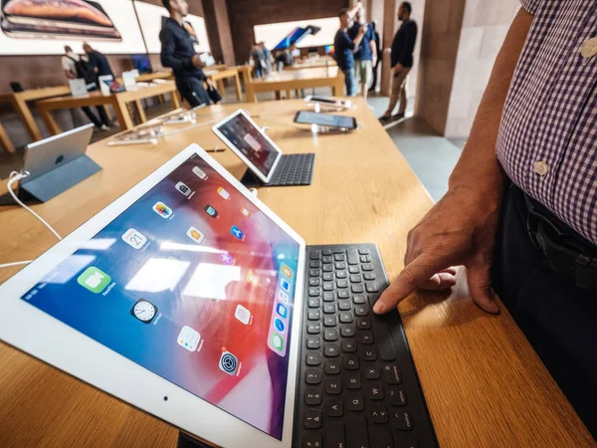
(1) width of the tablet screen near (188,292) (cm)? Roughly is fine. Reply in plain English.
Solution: I'd estimate 22 cm.
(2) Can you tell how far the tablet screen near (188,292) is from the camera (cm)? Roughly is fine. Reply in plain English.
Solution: 36 cm from the camera.
